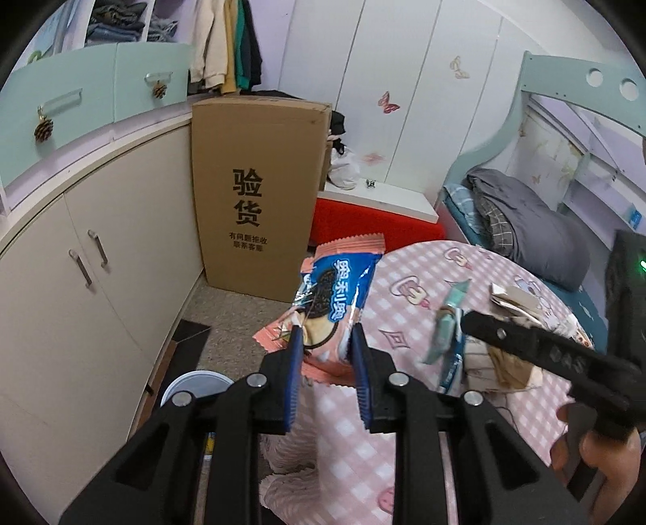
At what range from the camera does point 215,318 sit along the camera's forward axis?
3.280ft

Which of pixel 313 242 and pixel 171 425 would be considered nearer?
pixel 171 425

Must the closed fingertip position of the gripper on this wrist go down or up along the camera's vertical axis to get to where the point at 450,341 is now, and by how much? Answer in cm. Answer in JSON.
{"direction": "down", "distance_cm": 3.8}

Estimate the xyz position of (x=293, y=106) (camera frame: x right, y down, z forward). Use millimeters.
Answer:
(-90, -464, 598)

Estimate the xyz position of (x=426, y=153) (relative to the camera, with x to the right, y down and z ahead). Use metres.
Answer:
(0.622, -0.703, 1.306)

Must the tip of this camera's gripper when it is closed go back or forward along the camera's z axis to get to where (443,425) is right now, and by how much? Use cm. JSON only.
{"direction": "back", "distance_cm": 6.9}

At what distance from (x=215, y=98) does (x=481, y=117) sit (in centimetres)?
144.1

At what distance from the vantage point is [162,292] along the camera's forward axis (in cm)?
74.3

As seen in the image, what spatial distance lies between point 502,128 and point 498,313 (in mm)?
1518

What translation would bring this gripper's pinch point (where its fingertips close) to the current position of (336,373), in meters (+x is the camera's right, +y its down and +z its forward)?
(0.006, 0.016, -0.016)

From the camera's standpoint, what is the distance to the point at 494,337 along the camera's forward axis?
126 mm

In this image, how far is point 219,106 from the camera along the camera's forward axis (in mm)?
586

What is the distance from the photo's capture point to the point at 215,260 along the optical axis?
100.8 cm

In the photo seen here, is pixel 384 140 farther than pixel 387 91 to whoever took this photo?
Yes

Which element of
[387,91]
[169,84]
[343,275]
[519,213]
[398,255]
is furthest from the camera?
[387,91]

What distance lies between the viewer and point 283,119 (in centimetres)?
62.4

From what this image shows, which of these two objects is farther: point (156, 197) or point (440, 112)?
point (440, 112)

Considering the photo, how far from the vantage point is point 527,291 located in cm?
34.3

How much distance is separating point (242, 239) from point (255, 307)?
0.331m

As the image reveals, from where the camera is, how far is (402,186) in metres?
1.473

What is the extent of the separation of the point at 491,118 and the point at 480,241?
0.838m

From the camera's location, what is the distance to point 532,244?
85.9 cm

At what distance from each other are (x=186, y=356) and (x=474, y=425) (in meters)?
1.031

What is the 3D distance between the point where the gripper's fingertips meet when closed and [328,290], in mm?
24

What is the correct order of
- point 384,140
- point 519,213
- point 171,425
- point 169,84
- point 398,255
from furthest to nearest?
point 384,140 → point 519,213 → point 169,84 → point 398,255 → point 171,425

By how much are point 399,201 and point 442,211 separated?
0.365 metres

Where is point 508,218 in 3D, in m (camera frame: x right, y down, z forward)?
(0.859, -0.239, 0.916)
